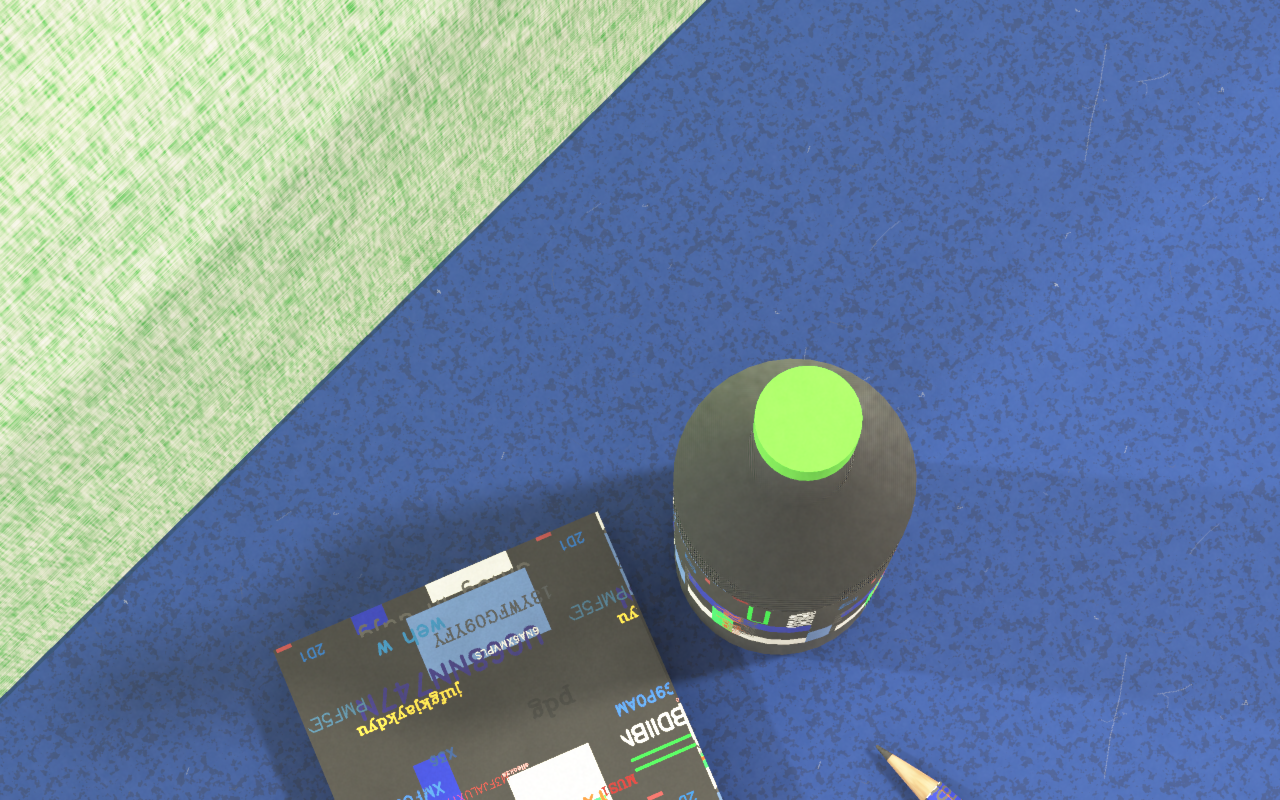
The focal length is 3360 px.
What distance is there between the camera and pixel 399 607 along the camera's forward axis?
1.209 meters

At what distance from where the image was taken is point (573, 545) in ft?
3.975

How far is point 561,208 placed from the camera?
1.256 metres

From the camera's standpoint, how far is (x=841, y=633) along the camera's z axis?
122.8 cm

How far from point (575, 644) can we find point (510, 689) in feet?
0.093

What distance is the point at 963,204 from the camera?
1.254 metres

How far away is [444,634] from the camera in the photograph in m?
1.207

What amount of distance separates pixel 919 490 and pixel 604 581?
12.3 centimetres

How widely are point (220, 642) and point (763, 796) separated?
20.6 centimetres

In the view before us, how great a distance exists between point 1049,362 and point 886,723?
147mm

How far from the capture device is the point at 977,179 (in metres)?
1.255

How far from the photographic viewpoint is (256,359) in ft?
5.969

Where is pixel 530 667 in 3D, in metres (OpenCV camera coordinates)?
(-0.039, 0.096, 1.205)

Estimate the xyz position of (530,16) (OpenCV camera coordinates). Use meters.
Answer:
(-0.056, -0.196, 1.721)

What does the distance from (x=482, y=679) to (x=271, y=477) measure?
0.113 m

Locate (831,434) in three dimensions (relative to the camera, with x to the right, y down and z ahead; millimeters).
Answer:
(53, 10, 935)

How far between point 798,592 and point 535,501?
0.217 metres

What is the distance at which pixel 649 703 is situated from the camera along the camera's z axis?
1202 millimetres
